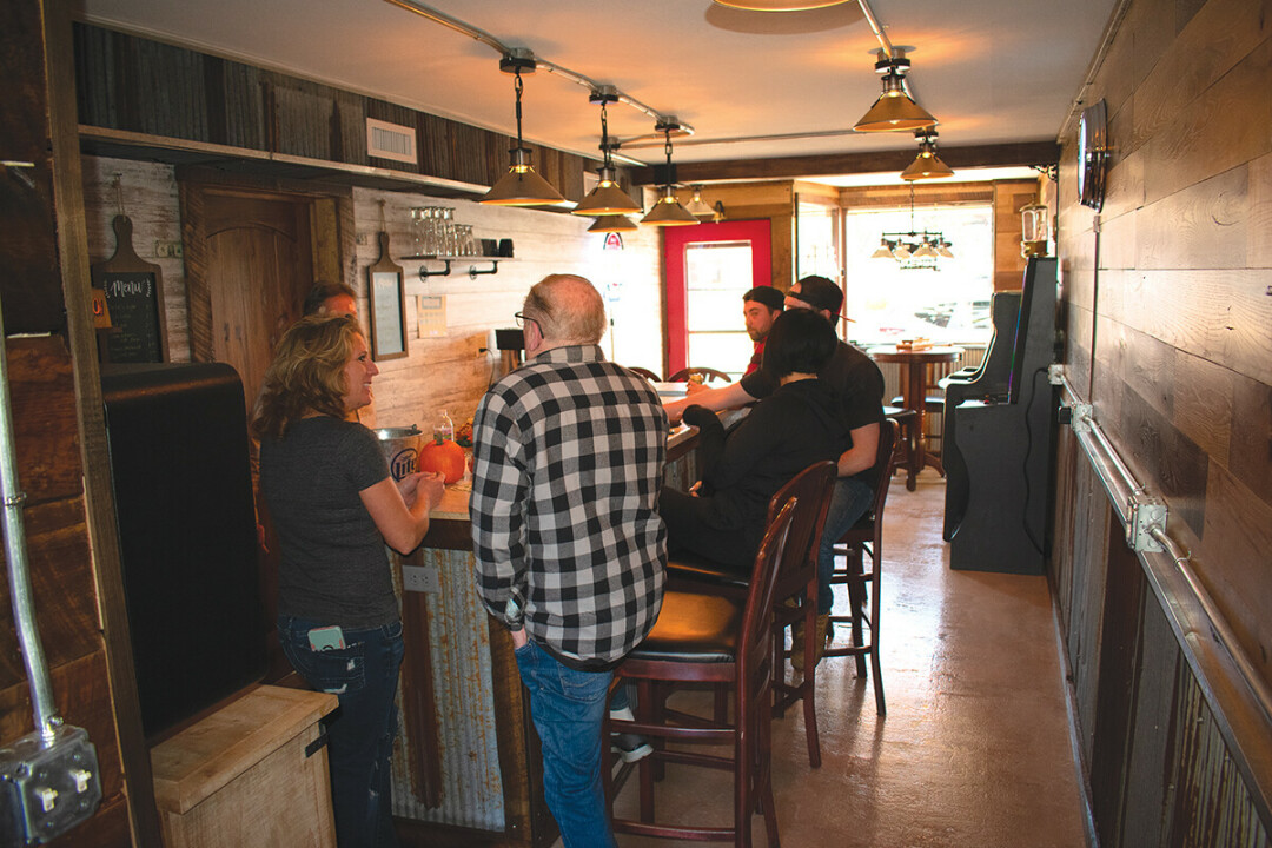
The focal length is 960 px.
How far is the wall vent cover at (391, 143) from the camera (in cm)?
466.8
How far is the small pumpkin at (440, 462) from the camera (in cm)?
282.4
